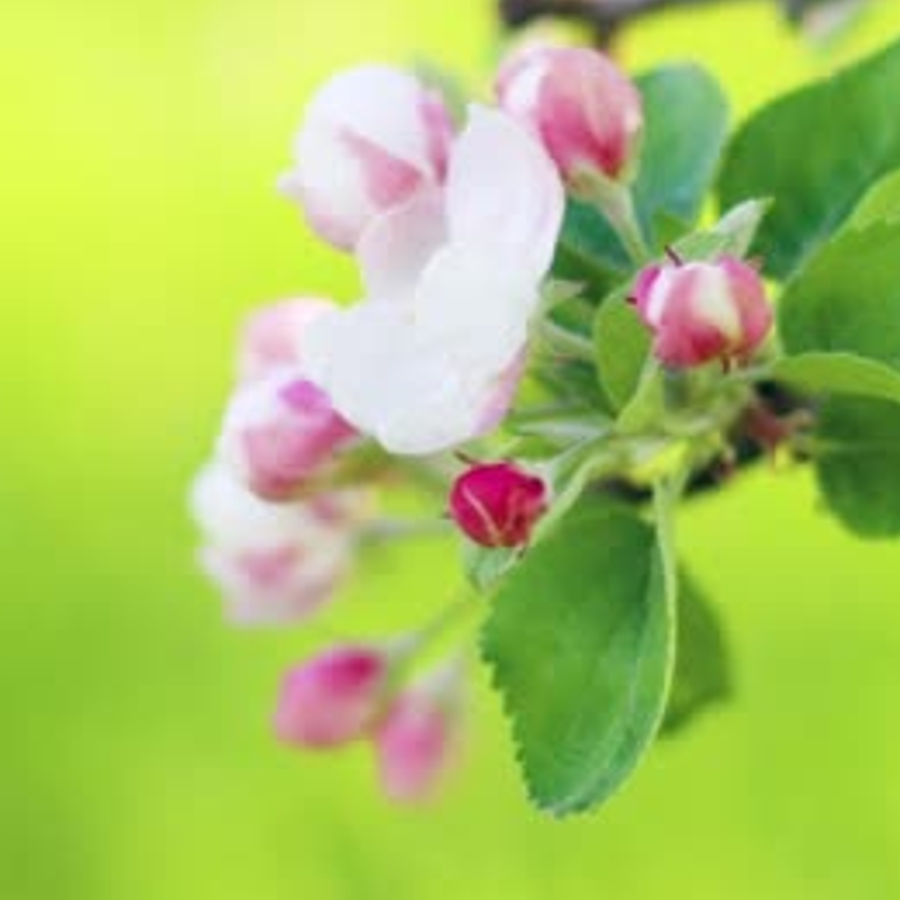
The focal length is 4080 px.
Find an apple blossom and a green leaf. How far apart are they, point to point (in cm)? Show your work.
Apple blossom: at (448, 295), depth ≈ 38.8 cm
Green leaf: at (583, 655), depth ≈ 41.0 cm
Offset in the image plane ≈ 3.8 cm
Depth offset = 41.0 − 38.8 = 2.2 cm
Total distance = √(offset in the image plane² + depth offset²) = √(3.8² + 2.2²) = 4.4 cm
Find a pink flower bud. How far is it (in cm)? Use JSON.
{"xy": [368, 150], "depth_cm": 40.7}
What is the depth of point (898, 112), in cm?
43.4
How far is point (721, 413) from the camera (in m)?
0.42
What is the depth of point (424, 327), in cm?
38.6
